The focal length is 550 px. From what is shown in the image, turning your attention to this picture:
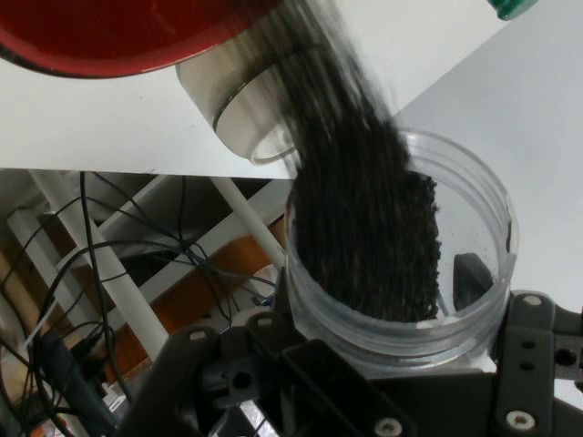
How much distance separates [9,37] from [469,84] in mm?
1011

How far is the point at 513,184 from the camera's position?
1.052 metres

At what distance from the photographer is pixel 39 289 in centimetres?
161.9

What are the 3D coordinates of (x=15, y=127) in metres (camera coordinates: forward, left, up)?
(0.296, 0.147, 0.049)

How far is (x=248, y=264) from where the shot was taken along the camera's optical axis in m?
1.332

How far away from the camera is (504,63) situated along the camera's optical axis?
101.0 centimetres

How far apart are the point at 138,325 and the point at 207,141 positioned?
373mm

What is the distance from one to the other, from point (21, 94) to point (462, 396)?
0.257 metres

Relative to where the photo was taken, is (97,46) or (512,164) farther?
(512,164)

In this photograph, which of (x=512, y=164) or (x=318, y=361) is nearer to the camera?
(x=318, y=361)

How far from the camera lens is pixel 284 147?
33.6 centimetres

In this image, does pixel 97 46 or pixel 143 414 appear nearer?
pixel 143 414

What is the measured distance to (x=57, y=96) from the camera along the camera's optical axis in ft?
0.975

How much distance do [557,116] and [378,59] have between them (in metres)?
0.559

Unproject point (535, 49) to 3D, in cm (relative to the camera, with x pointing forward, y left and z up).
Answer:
(97.3, -42.5, 29.5)

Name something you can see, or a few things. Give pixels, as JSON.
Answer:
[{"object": "black grains", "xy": [364, 228]}]

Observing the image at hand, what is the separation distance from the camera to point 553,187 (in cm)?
101.1

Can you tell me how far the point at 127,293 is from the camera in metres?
0.748
